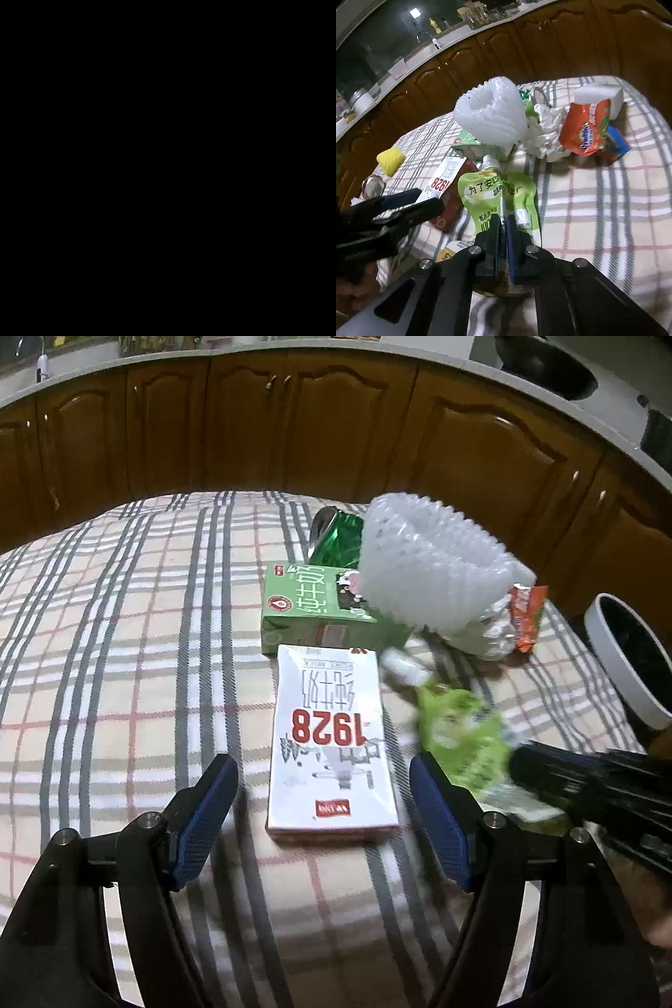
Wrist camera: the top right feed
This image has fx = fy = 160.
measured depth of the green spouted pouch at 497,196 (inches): 5.5
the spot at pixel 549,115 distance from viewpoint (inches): 5.7
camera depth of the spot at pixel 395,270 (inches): 5.7
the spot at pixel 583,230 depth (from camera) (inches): 4.1
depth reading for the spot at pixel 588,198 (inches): 4.7
